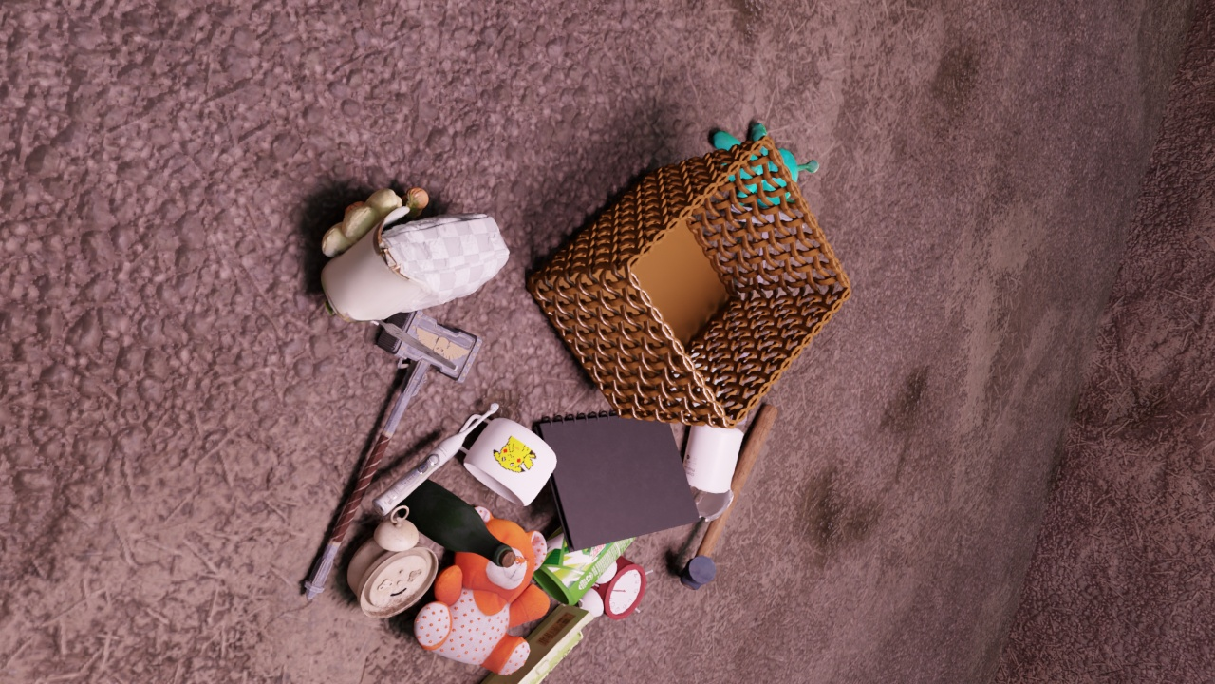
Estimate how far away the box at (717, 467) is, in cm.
129.4
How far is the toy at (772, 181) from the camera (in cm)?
123.4
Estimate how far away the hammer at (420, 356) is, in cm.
92.1
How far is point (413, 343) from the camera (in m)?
0.825
